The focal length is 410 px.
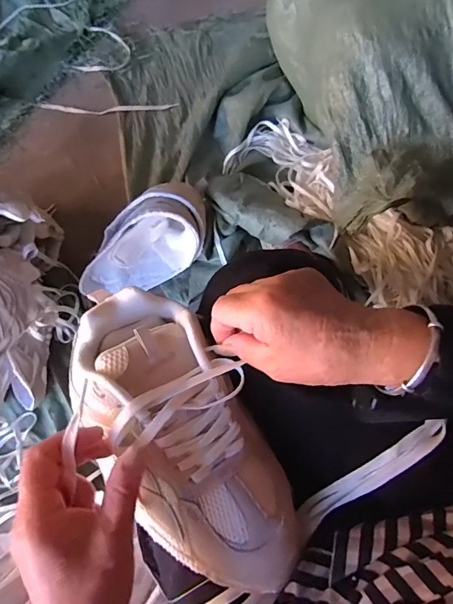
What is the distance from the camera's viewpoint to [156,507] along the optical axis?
0.313 m

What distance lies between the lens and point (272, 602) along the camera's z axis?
31.6cm

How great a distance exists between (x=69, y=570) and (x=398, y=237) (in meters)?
0.665

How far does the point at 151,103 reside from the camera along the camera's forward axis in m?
0.909

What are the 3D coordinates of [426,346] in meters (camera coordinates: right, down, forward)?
(0.123, 0.027, 0.251)

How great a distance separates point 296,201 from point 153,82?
0.462 meters

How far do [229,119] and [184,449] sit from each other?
726mm

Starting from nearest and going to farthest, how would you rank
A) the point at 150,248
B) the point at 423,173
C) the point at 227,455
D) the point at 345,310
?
1. the point at 345,310
2. the point at 227,455
3. the point at 423,173
4. the point at 150,248

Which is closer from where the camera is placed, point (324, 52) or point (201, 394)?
point (201, 394)

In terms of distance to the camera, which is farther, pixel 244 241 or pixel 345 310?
pixel 244 241

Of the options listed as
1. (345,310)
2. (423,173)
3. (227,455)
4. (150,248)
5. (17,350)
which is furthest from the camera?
(150,248)

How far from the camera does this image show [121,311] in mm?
341

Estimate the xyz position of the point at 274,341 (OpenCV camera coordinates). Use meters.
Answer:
(0.031, 0.026, 0.264)

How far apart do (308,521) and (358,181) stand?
424mm

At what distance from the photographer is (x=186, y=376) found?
1.019 ft

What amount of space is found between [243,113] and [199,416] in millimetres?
687

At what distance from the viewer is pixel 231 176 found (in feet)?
2.534

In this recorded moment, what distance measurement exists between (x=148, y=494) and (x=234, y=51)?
94.8 cm

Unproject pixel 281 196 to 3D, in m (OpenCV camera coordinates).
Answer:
(0.105, -0.201, 0.778)

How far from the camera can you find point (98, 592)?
0.747 ft

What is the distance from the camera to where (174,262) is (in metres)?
0.797

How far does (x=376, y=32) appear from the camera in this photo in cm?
50.5
